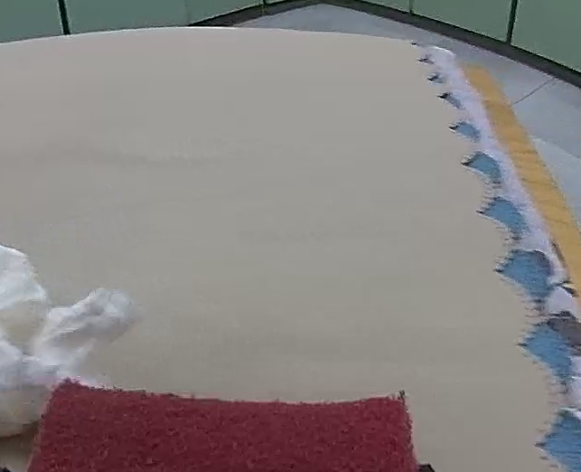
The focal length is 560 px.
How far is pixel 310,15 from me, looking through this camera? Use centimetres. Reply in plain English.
The depth of pixel 310,15 is 229.9 cm.
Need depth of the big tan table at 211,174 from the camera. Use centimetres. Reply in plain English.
The distance between the lens and the big tan table at 211,174 is 24.6 cm.
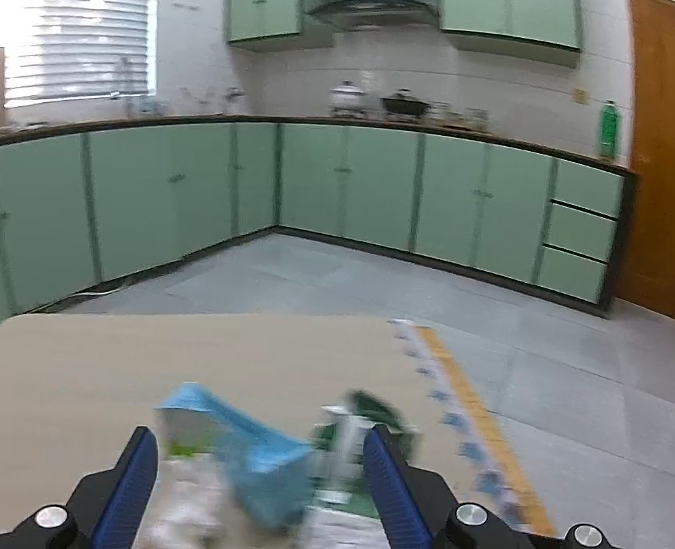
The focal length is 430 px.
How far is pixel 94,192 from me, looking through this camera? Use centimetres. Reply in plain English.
The depth of pixel 94,192 is 153.8 cm.
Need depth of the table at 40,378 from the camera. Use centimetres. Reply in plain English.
The distance between the lens and the table at 40,378 is 33.1 cm.
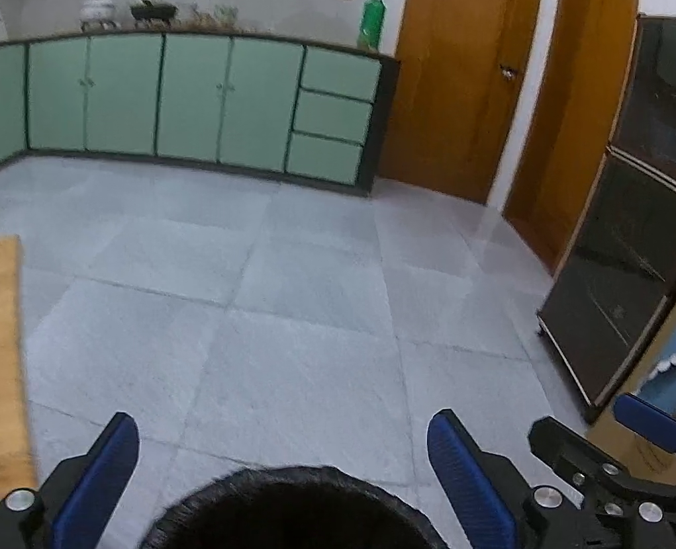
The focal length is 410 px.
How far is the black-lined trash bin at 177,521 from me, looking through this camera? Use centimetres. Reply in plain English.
The depth of the black-lined trash bin at 177,521 is 31.8 cm.
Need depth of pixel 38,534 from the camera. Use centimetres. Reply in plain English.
The distance between the lens and pixel 38,534 is 5.1 cm.
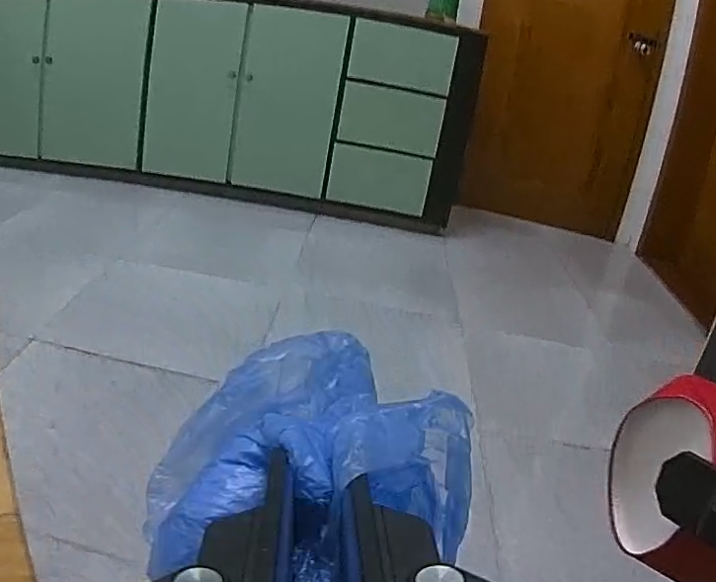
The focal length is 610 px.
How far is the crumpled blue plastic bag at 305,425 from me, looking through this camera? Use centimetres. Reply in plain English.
The depth of the crumpled blue plastic bag at 305,425 is 13.0 cm.
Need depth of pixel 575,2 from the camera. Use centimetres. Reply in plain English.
The distance between the lens and pixel 575,2 is 229.7 cm.
